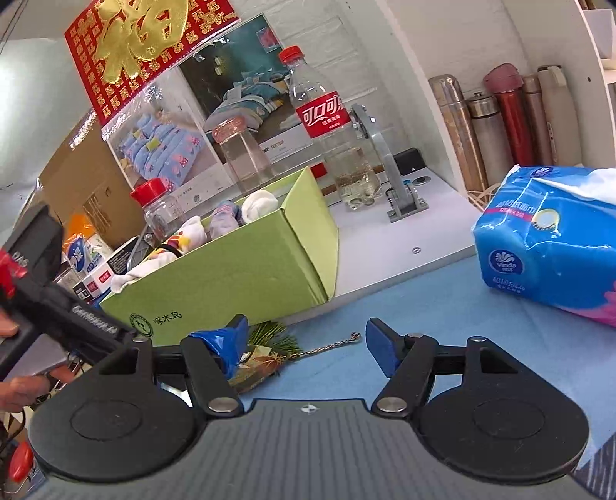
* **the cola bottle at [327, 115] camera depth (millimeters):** 321
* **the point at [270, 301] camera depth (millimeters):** 238
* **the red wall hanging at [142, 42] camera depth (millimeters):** 375
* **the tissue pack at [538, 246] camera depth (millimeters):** 121
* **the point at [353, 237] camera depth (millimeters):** 324
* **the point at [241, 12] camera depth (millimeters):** 362
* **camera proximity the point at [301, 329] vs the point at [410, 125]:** point at [301, 329]
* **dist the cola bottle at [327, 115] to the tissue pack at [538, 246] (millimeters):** 277
